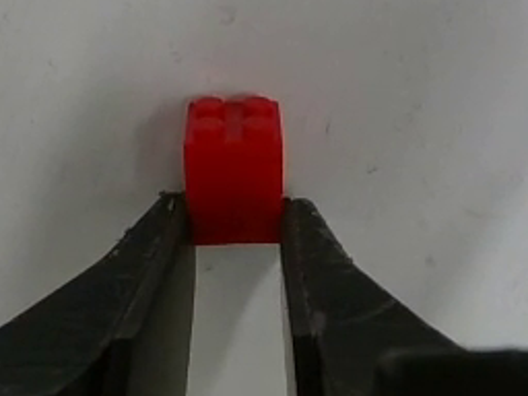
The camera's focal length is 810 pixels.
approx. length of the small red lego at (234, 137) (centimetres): 2.5
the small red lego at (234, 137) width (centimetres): 1.6
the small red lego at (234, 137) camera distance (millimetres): 133
